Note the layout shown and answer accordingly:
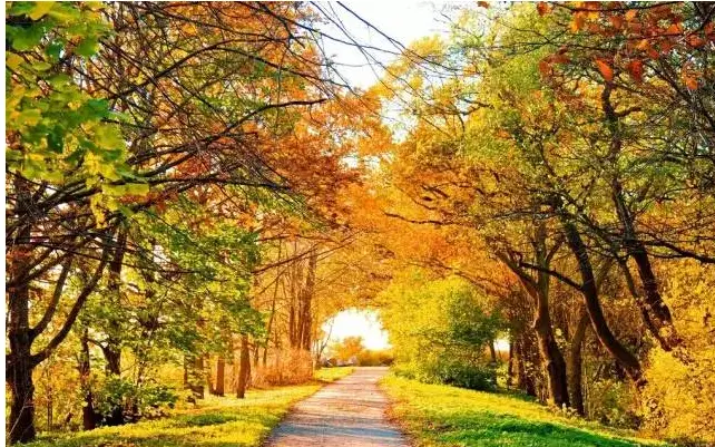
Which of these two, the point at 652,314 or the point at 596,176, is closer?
the point at 596,176

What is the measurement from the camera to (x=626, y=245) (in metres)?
9.30

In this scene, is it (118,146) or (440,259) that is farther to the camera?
(440,259)

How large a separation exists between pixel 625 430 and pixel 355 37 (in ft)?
54.1

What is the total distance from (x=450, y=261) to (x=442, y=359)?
4.75 m

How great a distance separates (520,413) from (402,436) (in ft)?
18.2

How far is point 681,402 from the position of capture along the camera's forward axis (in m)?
12.7

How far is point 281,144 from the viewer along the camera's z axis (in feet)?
32.3

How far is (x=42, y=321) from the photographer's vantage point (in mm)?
11055

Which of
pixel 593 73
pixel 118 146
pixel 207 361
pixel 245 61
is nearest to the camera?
pixel 118 146

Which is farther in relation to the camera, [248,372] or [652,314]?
[248,372]

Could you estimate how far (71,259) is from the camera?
338 inches

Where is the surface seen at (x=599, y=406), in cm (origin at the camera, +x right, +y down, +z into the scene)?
(804, 606, 2339)

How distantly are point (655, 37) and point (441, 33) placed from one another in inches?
467

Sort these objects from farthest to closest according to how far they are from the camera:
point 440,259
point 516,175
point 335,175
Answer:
point 440,259 > point 516,175 > point 335,175

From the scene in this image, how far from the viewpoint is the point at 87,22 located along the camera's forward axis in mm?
2666

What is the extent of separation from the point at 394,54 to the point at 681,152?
568cm

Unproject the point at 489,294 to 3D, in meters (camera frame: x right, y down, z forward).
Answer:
(4.76, 2.57, 25.42)

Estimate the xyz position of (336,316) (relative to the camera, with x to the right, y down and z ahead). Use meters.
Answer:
(-1.27, 5.68, 43.31)

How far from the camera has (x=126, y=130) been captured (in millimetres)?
6109

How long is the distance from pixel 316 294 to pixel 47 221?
92.3 ft

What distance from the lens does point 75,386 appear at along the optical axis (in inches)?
492

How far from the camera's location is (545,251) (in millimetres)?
19047
